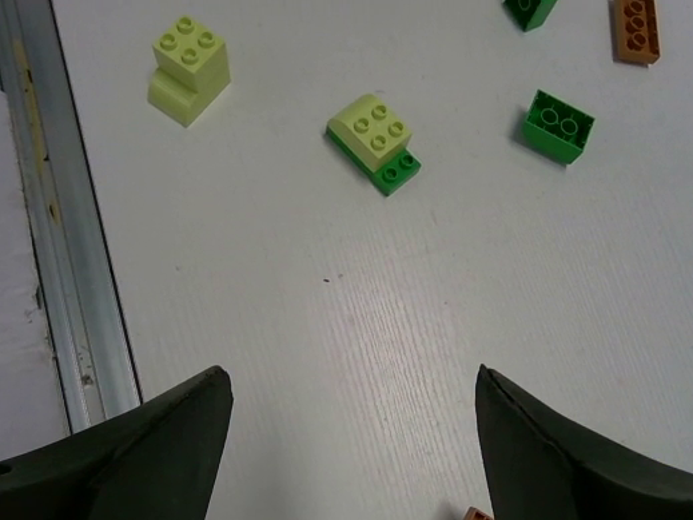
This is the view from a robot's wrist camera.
Q1. In a sideways sweep starting at the far right edge of the camera view, does the gripper line up with the green lego at pixel (556, 127) after or before its current spot?
A1. Before

Q2. Does dragging the green lego at pixel (556, 127) rightward take it away from the middle of the image?
A2. Yes

Q3. To line up the gripper with the orange brick at pixel (636, 20), which way, right or left, should the gripper be moved in the camera's view?
A3. Right

Q4. If this photo were flipped horizontally, left to right, would the orange brick at pixel (636, 20) be on the right or left side of the lime-on-green brick at pixel (366, 126)?
A4. Left

